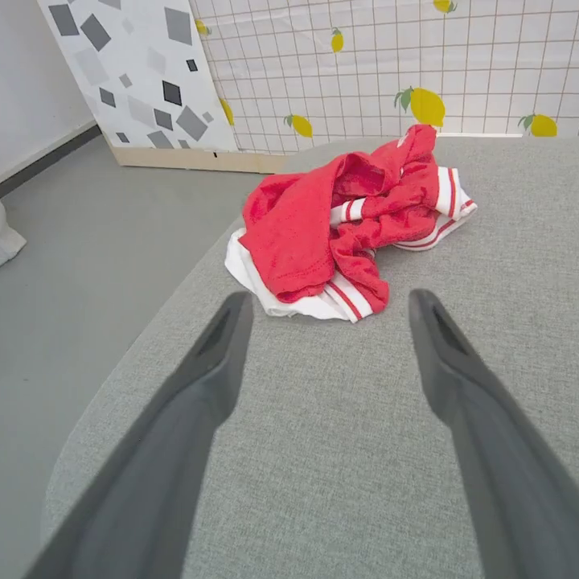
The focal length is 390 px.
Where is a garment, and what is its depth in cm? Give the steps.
Position in the image: (378, 199)
Edge pixels: (234, 276), (466, 195)
Size in pixels = sqrt((466 - 234)^2 + (276 - 195)^2) = 246 px
Physical size: about 19.8 cm
Depth = focal length * physical size / size in pixels = 390 * 19.8 / 246 = 31.4 cm
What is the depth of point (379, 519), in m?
0.191
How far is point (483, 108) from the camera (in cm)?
89.2
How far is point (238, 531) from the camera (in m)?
0.201
